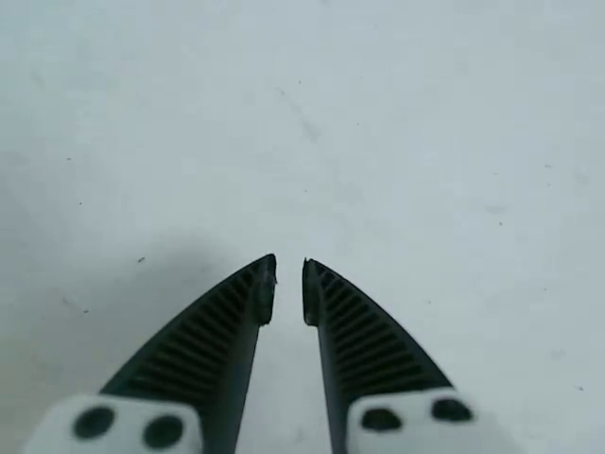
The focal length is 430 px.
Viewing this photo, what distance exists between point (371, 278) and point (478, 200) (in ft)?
0.201

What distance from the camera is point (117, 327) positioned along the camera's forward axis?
18.5 cm

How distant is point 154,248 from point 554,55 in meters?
0.202

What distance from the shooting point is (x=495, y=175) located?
0.648ft

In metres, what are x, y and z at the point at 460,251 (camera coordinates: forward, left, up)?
(0.196, -0.068, -0.011)

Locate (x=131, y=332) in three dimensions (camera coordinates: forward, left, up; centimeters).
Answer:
(18.5, 7.8, -4.6)

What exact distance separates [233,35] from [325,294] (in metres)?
0.130

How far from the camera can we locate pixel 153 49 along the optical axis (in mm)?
185

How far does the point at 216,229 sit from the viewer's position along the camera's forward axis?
0.188 metres

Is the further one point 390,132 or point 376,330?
point 390,132

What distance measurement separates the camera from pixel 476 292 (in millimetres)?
197

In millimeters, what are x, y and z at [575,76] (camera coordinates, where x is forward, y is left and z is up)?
(200, -123, 71)

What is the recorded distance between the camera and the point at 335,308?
0.111m

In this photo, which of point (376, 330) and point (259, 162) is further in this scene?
point (259, 162)

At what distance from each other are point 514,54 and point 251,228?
5.69 inches

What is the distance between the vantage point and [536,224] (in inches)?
7.84

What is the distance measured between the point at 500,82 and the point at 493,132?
0.076ft

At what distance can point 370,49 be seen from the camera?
0.193m

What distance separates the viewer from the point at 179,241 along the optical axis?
18.7 centimetres

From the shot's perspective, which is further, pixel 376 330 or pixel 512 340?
pixel 512 340

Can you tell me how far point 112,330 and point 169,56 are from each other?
0.121m
